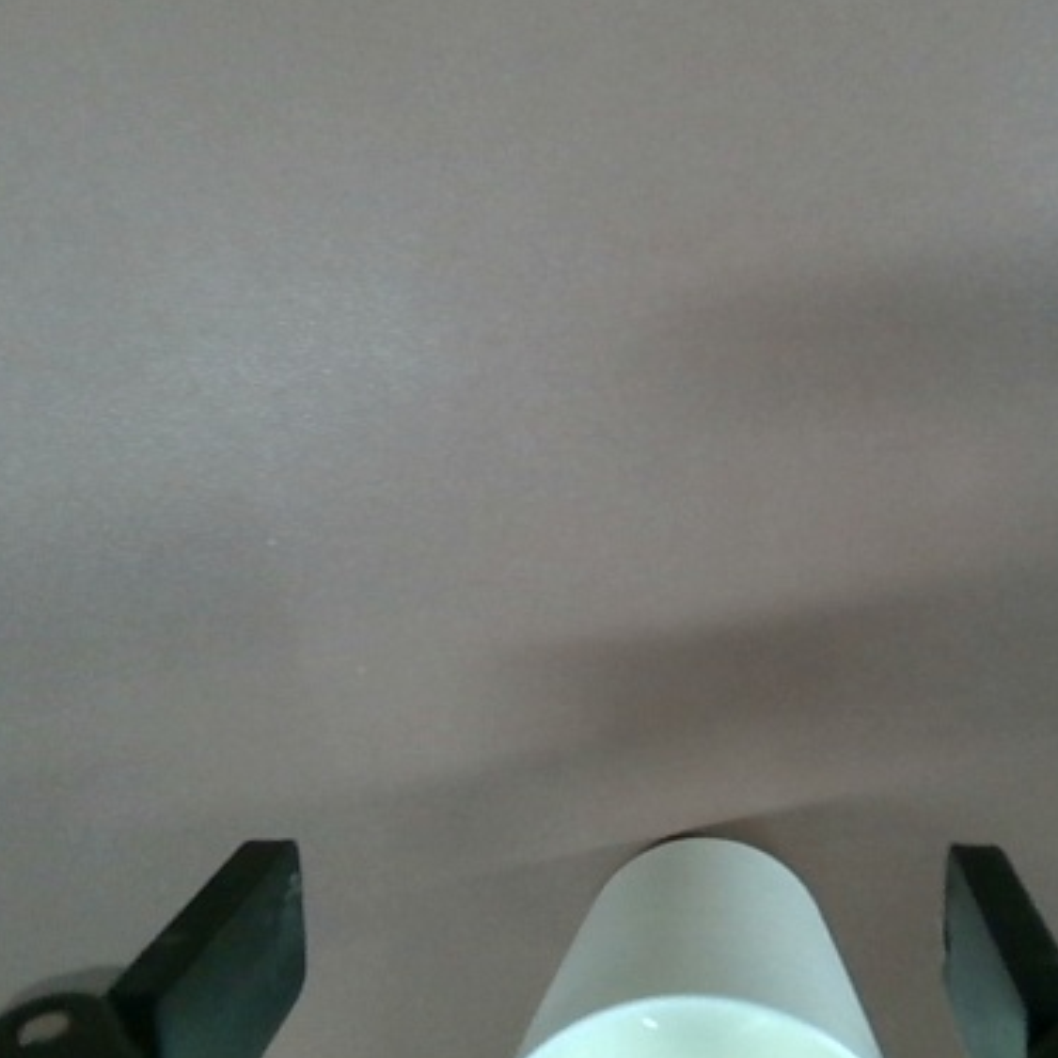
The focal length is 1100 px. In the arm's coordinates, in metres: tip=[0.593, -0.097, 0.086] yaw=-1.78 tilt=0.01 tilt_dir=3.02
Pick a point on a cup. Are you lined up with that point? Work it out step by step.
Cup: at (701, 1000)
Going straight down, the gripper lands at: (648, 718)
Error right in the picture ≈ 0.012 m
Error up in the picture ≈ -0.022 m
Picture right, in the arm's axes = (cos(yaw), sin(yaw)) = (cos(-1.78), sin(-1.78)) = (-0.208, -0.978)
Picture up, in the arm's axes = (-sin(yaw), cos(yaw)) = (0.978, -0.208)
Move = error right · picture right + error up · picture up = 0.012 · (-0.208, -0.978) + (-0.022) · (0.978, -0.208) = (-0.024, -0.007) m
New position = tip + move = (0.593, -0.097) + (-0.024, -0.007) = (0.569, -0.104) m
Distance to move = √((-0.024)² + (-0.007)²) = 0.025 m
Lined up (within 0.02 m)? 0.025 ≥ 0.02, so no
